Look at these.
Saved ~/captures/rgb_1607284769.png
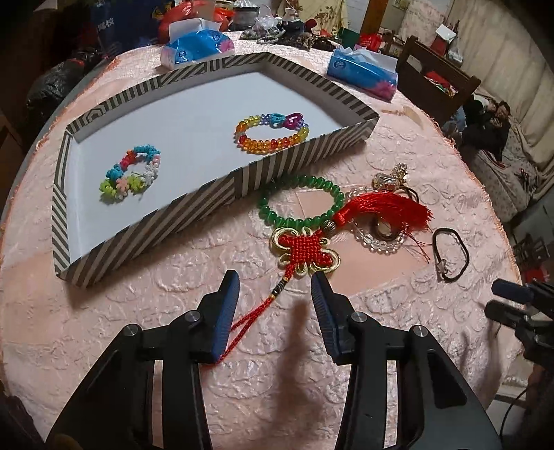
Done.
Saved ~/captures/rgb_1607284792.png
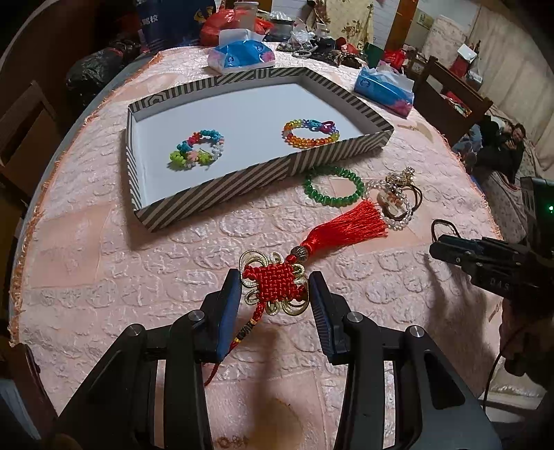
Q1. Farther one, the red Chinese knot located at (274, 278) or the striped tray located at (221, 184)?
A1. The striped tray

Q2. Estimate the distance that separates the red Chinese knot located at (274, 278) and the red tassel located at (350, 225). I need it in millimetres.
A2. 108 millimeters

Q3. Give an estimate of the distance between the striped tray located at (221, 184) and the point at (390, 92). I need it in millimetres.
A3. 412 millimeters

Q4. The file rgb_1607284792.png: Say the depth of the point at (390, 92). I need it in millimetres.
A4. 334 millimeters

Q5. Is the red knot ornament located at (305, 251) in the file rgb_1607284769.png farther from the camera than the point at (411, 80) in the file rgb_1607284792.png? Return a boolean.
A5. False

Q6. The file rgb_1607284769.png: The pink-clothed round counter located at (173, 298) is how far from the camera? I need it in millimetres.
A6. 126 millimeters

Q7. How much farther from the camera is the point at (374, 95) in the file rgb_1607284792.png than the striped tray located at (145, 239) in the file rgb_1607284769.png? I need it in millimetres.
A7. 230 millimeters

